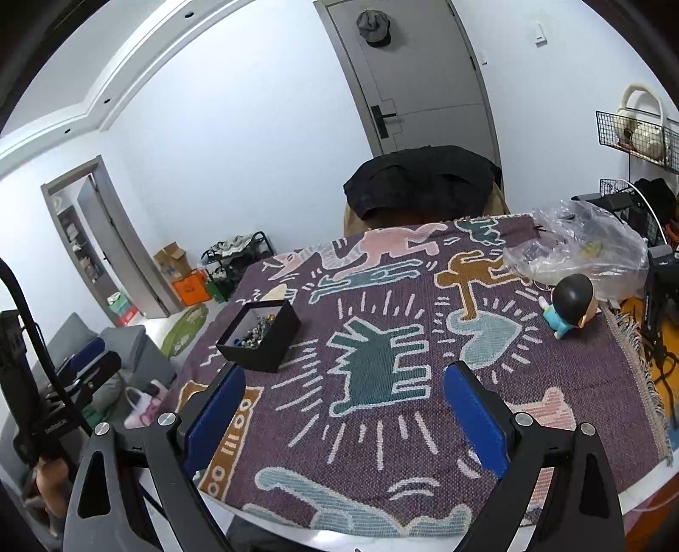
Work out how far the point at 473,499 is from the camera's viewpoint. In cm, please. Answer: The point at 473,499 has a depth from the camera of 16 cm.
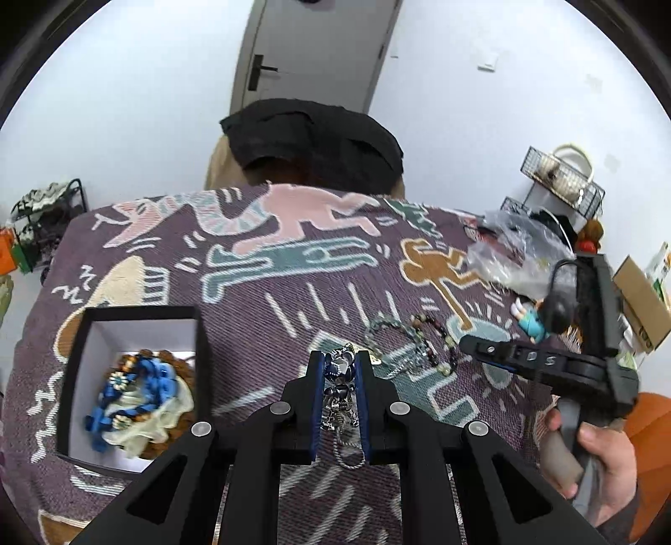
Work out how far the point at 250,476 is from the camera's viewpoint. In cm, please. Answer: The point at 250,476 has a depth from the camera of 5 cm.
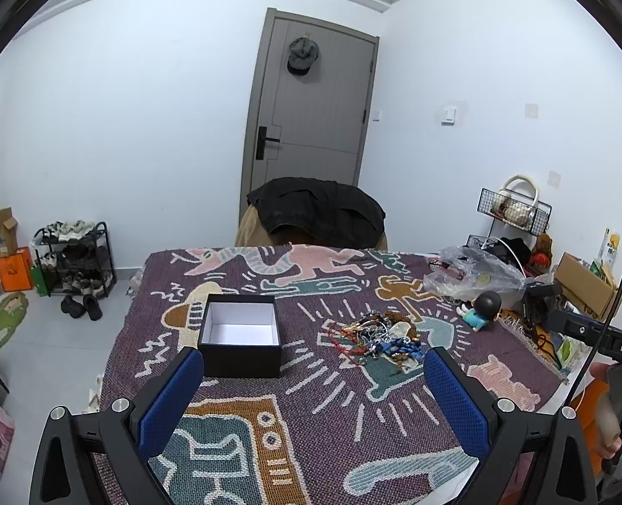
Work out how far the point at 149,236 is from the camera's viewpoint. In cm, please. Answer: The point at 149,236 has a depth from the camera of 164 cm.
